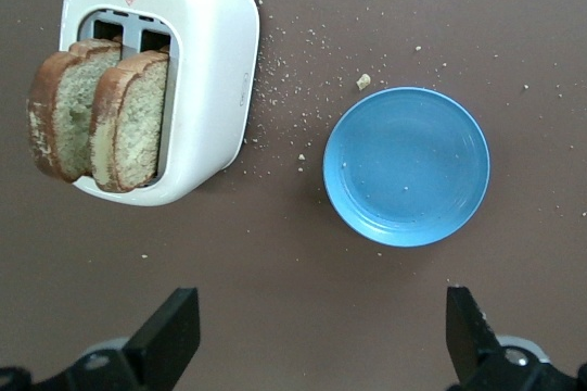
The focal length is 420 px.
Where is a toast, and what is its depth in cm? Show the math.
Location: (61, 93)
Opposite edges: (48, 174), (83, 41)
Size in the image = √((83 - 48)² + (174 - 41)²) = 138 px
True size ≈ 10.5 cm
Distance = focal length · true size / size in the image = 420 · 10.5 / 138 = 32.0 cm
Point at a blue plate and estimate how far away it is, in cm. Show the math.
Location: (406, 160)
Opposite edges: (323, 166), (488, 166)
Size in the image = 488 - 323 = 165 px
True size ≈ 19.7 cm
Distance = focal length · true size / size in the image = 420 · 19.7 / 165 = 50.1 cm
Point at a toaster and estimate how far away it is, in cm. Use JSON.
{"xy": [157, 1], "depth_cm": 34.0}
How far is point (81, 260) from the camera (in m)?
0.575
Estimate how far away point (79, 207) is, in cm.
55.9
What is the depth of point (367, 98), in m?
0.483
